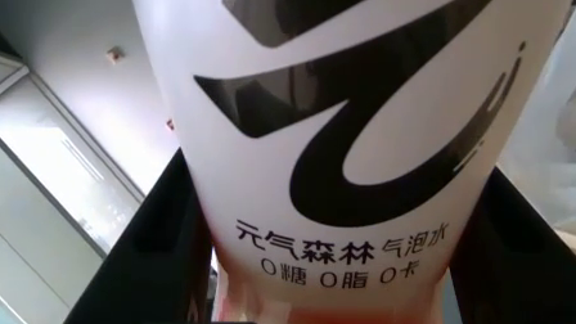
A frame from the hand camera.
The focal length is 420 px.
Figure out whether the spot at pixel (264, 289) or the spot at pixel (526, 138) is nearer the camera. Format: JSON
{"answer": "spot at pixel (264, 289)"}

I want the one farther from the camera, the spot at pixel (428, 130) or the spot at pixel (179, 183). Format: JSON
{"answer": "spot at pixel (179, 183)"}

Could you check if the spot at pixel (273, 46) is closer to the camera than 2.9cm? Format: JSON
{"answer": false}

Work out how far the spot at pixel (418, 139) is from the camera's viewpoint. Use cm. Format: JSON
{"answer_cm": 6.0}

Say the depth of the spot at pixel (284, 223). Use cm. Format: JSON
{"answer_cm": 7.2}

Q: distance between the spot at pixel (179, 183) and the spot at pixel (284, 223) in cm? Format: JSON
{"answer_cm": 3.3}

